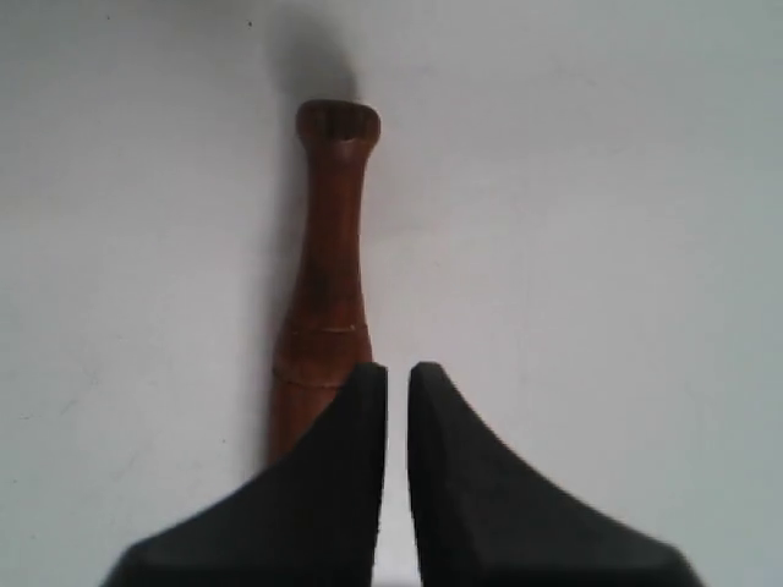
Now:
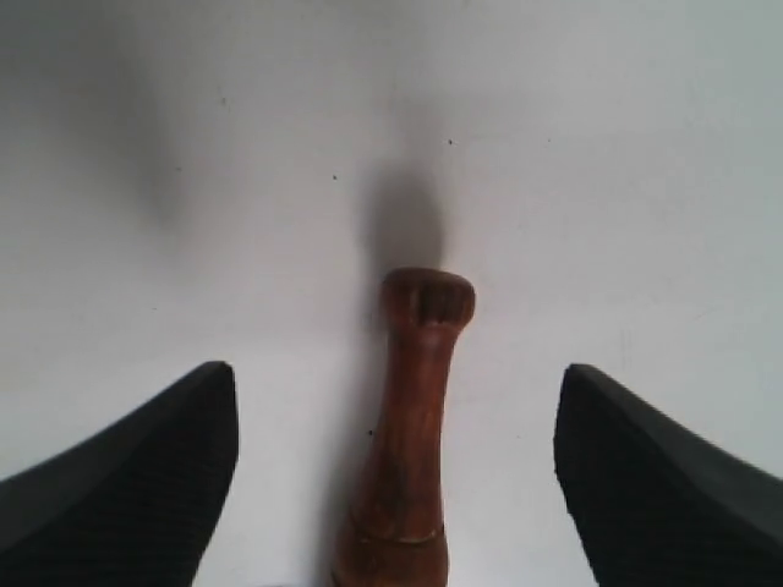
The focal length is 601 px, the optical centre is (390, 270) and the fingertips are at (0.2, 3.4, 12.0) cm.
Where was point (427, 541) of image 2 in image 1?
[348, 331]
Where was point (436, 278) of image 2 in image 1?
[342, 104]
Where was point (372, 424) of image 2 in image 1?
[298, 246]
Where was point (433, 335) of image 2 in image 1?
[344, 150]
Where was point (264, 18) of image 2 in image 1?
out of view
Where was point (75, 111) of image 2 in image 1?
out of view
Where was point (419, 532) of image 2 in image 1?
[340, 323]
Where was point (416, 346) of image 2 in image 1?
[329, 161]
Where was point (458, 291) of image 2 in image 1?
[361, 112]
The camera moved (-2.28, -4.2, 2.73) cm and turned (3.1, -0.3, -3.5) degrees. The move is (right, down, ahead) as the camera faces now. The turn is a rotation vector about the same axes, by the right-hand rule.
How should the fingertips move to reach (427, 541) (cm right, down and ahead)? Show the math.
Same point in image 1: (348, 331)
Lens distortion: small
Without the rotation = (348, 331) rotated by (-3.1, 0.3, 3.5) degrees = (346, 361)
Shift in y = 361 - 541 = -180 px
Pixels from centre = 361 - 270 = 91 px
Depth = (focal length × move down - pixels from centre × move ahead) / shift = (601 × (-4.2) - 91 × 2.73) / (-180) = (-2524.2 - 248.43) / (-180) = -2772.63 / (-180) = 15.4 cm
Right of the camera = (x - centre x) × depth / focal length = (427 - 390) × 15.4 / 601 = 0.9 cm
Down from the camera = (y - centre y) × depth / focal length = (541 - 270) × 15.4 / 601 = 6.9 cm
From the fingertips = (right, down, depth) - fingertips = (0.9, 6.9, 15.4) - (0.2, 3.4, 12.0) = (0.7, 3.5, 3.4) cm
Would closing now pinch that exact spot? no
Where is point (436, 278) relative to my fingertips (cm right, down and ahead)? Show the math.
Same point in image 1: (342, 104)
Lens distortion: small
Without the rotation = (342, 104) rotated by (-3.1, 0.3, 3.5) degrees = (355, 136)
Shift in y = 136 - 278 = -142 px
Pixels from centre = 136 - 270 = -134 px
Depth = (focal length × move down - pixels from centre × move ahead) / shift = (601 × (-4.2) - (-134) × 2.73) / (-142) = (-2524.2 - (-365.82)) / (-142) = -2158.38 / (-142) = 15.2 cm
Right of the camera = (x - centre x) × depth / focal length = (436 - 390) × 15.2 / 601 = 1.2 cm
Down from the camera = (y - centre y) × depth / focal length = (278 - 270) × 15.2 / 601 = 0.2 cm
From the fingertips = (right, down, depth) - fingertips = (1.2, 0.2, 15.2) - (0.2, 3.4, 12.0) = (1.0, -3.2, 3.2) cm
Would closing now pinch that exact spot? no
